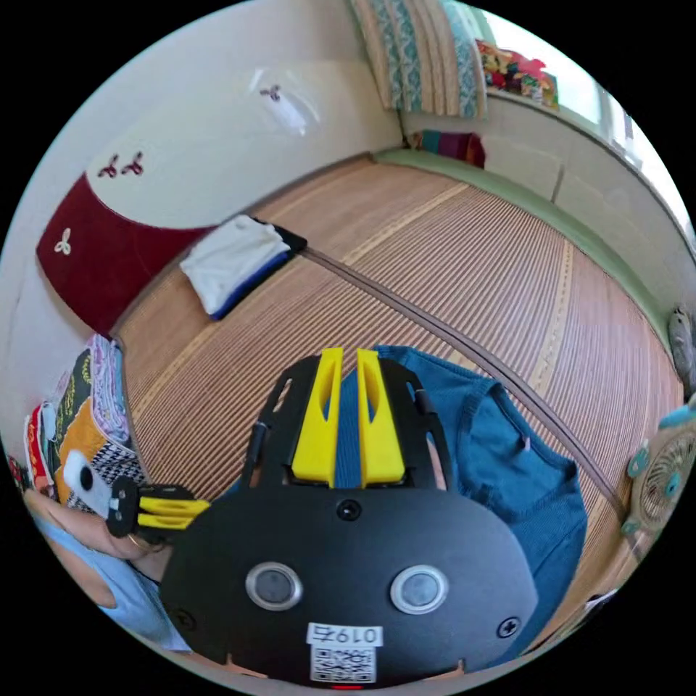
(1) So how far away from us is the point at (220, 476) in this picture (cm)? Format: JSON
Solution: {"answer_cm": 31.6}
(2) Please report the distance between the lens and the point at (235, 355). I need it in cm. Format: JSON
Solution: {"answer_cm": 43.7}
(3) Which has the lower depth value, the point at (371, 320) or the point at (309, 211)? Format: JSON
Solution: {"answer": "point at (371, 320)"}
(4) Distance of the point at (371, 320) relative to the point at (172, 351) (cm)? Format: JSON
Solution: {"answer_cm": 58.5}
